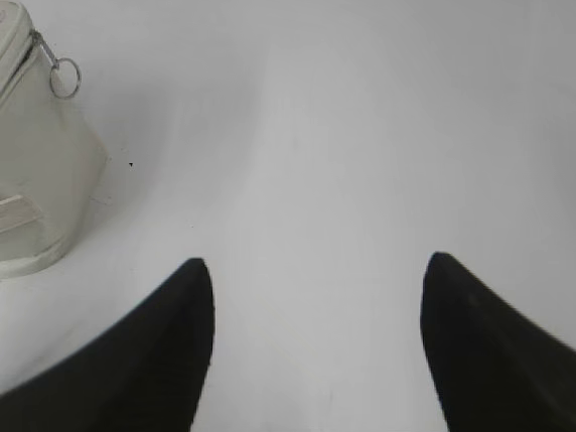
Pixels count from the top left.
- the bag at (52, 156) horizontal offset from tool tip (cm; positive means right): -18.5
- gripper advance to level with the bag at (52, 156) (cm): 23.9
